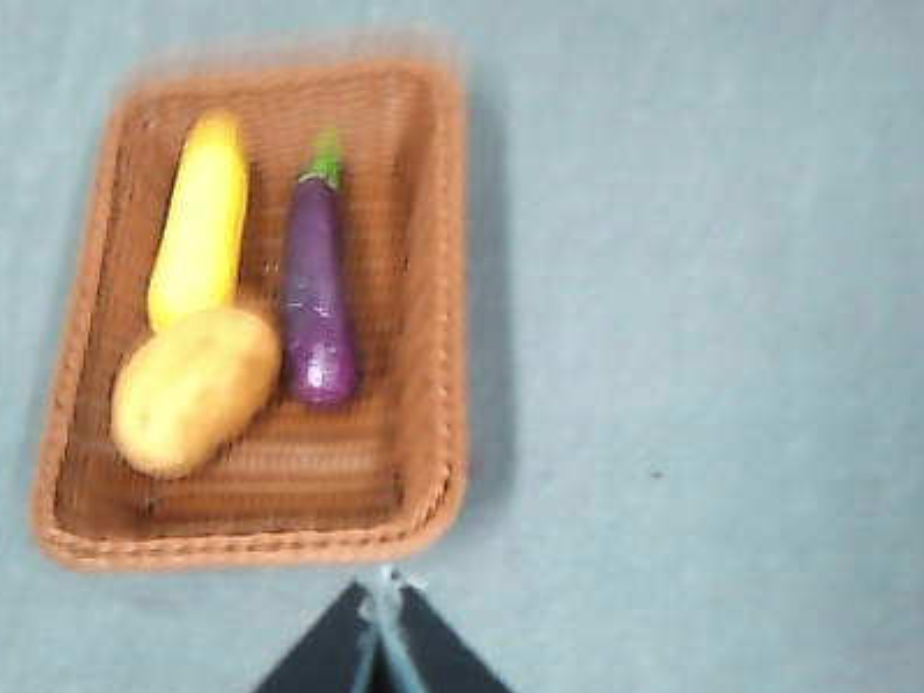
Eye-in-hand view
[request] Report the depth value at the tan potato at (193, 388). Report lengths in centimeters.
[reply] 47 cm
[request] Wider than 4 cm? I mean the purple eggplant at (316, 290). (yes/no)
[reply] No
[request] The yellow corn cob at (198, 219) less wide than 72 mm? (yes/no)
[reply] Yes
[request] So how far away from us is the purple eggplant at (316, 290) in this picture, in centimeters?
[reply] 51 cm
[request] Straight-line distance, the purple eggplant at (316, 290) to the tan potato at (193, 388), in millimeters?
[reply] 79 mm
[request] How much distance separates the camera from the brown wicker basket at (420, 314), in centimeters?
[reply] 50 cm
